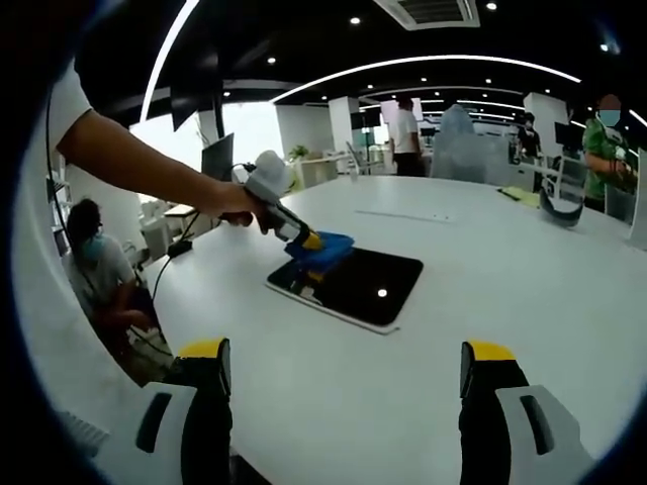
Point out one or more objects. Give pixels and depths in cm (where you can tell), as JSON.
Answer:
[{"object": "blue cloth", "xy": [321, 250], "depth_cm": 38.1}, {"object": "mirror", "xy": [354, 286]}]

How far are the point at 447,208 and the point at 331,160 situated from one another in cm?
392.8

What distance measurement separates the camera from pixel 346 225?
0.531 meters

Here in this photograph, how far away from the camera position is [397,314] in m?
0.240

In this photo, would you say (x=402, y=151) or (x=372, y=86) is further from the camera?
(x=372, y=86)

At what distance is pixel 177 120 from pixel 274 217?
1146 mm

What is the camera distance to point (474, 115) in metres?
4.419

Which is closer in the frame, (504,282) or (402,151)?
(504,282)

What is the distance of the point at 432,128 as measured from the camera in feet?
15.664

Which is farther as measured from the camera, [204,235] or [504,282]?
[204,235]

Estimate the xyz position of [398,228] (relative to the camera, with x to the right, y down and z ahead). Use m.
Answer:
(0.146, -0.041, 0.477)

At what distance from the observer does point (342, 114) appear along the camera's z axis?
5.071m

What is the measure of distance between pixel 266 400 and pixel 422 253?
0.335 metres

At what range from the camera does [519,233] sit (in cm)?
36.8

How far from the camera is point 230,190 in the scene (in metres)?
0.296

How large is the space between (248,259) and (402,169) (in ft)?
7.563

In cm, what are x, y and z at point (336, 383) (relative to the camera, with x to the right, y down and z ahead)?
(0.1, 13.2, 17.6)

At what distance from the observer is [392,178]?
106.8cm
